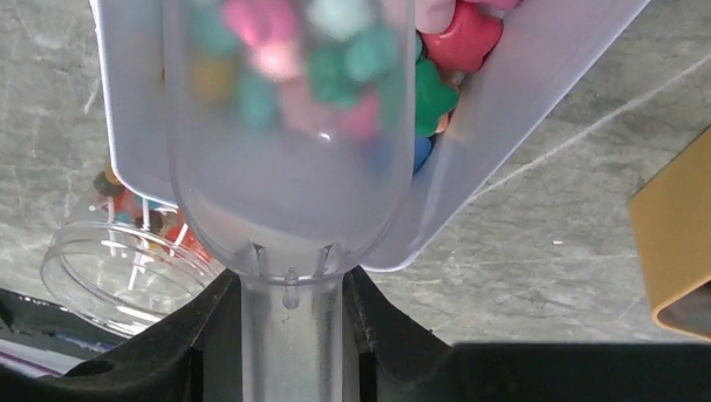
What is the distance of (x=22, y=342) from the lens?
488 millimetres

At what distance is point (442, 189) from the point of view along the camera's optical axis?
0.532ft

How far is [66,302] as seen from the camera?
39.9 centimetres

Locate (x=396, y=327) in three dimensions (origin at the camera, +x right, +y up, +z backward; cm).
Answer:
(0.7, -2.3, -9.2)

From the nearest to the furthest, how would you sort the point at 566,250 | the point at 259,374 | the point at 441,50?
the point at 259,374 → the point at 441,50 → the point at 566,250

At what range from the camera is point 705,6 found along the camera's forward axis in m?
0.151

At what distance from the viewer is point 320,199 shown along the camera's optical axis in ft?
0.390

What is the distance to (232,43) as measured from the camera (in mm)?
115

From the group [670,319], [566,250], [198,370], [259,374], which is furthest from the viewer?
[566,250]

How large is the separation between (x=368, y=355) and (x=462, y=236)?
0.591ft

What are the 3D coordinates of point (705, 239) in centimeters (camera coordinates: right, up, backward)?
(11.0, -1.2, -16.8)

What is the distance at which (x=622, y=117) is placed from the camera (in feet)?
0.603

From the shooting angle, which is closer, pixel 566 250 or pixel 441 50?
pixel 441 50

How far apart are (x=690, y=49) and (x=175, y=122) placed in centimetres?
15.3

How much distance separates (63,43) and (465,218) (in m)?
0.186

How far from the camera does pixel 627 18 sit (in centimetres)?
10.6

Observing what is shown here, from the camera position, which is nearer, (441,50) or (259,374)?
(259,374)

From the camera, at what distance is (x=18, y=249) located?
33.8 cm

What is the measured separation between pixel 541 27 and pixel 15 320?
50.1 cm

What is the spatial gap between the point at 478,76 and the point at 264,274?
0.311 feet

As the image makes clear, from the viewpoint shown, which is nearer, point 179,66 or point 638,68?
point 179,66

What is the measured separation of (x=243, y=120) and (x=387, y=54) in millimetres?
37

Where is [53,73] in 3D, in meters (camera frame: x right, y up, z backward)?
(-0.128, 0.054, -0.205)
